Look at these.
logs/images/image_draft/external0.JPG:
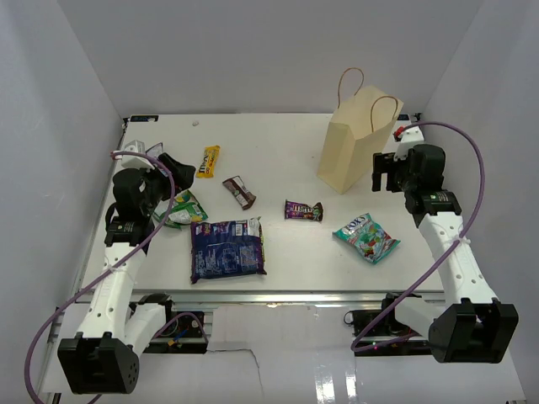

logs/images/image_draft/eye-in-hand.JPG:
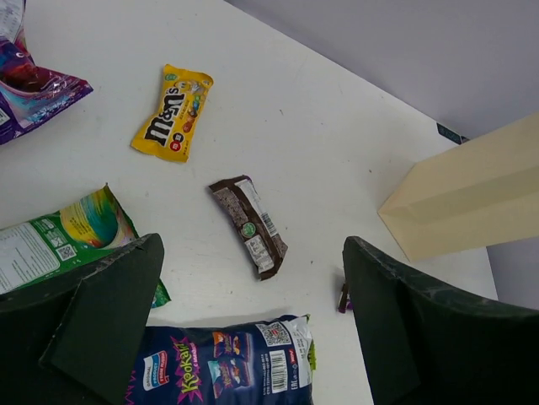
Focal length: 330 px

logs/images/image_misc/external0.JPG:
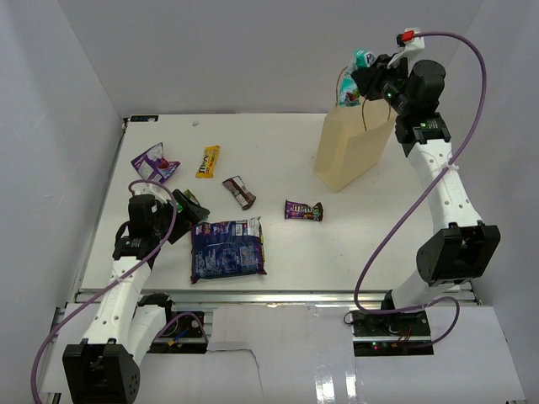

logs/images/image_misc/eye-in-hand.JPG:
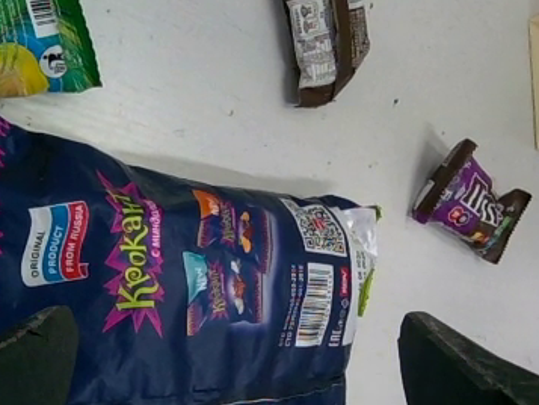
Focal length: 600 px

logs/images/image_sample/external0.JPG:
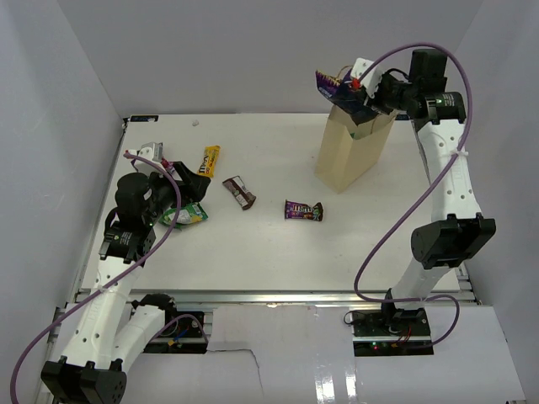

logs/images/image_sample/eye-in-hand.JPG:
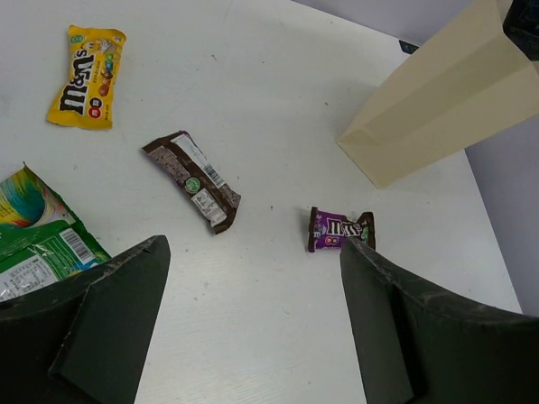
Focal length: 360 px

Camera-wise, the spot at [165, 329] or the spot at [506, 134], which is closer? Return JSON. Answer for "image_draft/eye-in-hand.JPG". {"estimate": "spot at [165, 329]"}
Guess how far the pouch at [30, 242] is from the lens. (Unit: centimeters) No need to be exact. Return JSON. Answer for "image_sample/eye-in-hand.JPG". {"estimate_cm": 30}
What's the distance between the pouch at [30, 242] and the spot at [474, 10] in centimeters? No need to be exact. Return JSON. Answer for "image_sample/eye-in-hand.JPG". {"estimate_cm": 54}
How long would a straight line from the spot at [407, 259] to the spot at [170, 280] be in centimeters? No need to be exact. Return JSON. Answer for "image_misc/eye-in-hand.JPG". {"estimate_cm": 24}
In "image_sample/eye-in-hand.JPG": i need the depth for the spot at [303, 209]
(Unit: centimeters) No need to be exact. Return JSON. {"estimate_cm": 51}
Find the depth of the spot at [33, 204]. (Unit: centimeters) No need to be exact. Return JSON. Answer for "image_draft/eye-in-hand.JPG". {"estimate_cm": 31}
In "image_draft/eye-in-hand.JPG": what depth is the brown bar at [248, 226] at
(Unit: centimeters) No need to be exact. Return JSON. {"estimate_cm": 41}
